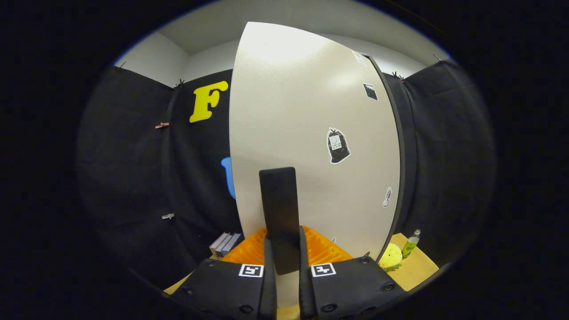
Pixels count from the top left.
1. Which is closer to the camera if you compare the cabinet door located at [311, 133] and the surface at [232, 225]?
the cabinet door located at [311, 133]
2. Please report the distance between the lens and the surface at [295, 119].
around 17.6 centimeters
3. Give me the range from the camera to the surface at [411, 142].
around 75.1 centimeters
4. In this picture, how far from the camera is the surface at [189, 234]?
around 66.9 centimeters
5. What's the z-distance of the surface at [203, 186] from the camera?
around 71.0 centimeters
